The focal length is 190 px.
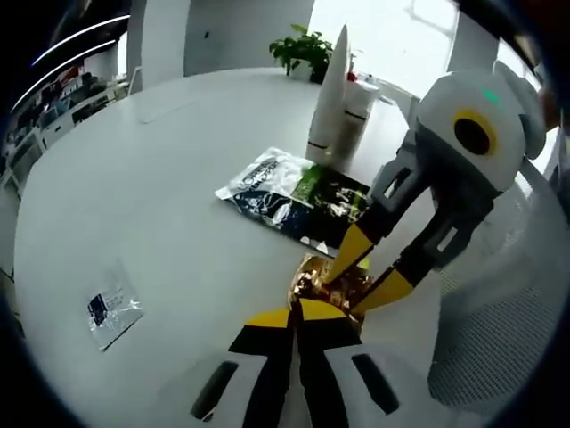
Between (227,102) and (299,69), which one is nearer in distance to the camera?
(227,102)

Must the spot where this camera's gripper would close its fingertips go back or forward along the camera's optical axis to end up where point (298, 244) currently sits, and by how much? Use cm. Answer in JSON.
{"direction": "forward", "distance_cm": 3.5}

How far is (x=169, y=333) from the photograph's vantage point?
0.297 ft

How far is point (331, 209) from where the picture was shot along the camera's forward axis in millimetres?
190

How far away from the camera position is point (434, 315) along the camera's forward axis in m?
0.123

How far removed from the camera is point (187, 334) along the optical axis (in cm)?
9.4

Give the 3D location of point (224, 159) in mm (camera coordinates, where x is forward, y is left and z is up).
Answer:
(226, 82, 71)

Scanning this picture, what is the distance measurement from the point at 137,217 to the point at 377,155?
375 millimetres

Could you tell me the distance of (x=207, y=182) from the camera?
0.193 metres

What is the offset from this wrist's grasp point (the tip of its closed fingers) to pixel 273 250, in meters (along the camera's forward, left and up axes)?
(0.028, 0.010, 0.021)

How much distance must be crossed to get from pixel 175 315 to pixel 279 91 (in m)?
0.664

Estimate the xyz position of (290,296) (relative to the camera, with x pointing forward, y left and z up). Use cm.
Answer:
(12.8, -0.2, -6.0)

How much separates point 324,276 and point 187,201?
0.480 ft

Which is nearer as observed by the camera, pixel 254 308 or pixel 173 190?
pixel 254 308

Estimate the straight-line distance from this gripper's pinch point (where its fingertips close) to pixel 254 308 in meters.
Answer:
0.027

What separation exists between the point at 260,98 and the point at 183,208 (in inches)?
16.80

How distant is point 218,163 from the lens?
218 mm

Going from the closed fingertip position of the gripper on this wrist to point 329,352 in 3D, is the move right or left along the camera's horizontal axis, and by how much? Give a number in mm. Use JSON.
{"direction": "right", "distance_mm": 17}

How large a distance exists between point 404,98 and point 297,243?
2.411 m

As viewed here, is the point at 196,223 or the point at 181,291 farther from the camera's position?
the point at 196,223

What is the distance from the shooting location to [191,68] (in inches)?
88.31

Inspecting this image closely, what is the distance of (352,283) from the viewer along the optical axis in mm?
141

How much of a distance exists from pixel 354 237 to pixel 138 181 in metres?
0.244

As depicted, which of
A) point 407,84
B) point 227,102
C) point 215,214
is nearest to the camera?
point 215,214

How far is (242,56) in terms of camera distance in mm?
2009

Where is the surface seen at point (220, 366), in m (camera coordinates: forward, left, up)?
(0.046, 0.024, -0.052)

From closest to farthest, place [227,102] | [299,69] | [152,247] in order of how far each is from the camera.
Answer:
[152,247], [227,102], [299,69]
